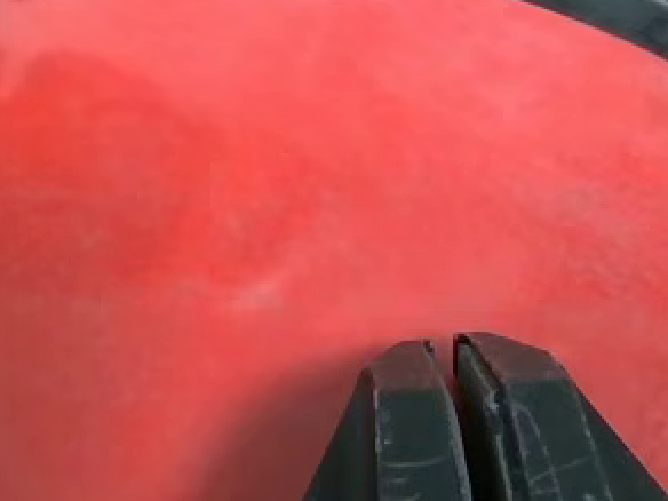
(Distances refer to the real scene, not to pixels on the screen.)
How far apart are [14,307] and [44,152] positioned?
0.082ft

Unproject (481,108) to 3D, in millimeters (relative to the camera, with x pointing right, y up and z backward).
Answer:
(22, 21, -134)

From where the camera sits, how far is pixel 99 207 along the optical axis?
12.1 cm

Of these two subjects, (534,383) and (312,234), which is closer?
(534,383)

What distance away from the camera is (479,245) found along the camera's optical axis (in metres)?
0.12

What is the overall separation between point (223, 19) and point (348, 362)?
0.06 meters

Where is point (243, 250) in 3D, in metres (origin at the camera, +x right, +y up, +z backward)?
(-0.012, 0.000, -0.119)

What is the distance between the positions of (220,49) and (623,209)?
0.06 m

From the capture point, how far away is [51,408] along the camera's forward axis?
0.341 ft

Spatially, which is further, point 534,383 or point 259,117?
point 259,117

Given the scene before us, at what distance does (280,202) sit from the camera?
0.12 m

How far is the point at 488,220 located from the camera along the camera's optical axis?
0.12 m

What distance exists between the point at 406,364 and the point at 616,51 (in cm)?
7.1

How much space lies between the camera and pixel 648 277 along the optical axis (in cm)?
11.7

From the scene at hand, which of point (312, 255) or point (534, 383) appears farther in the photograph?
point (312, 255)

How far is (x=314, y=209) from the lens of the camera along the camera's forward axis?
0.12 m

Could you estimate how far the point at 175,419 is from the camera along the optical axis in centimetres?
10.4

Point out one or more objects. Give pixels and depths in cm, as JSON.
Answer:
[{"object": "paddle", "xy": [197, 309], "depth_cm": 11.3}]
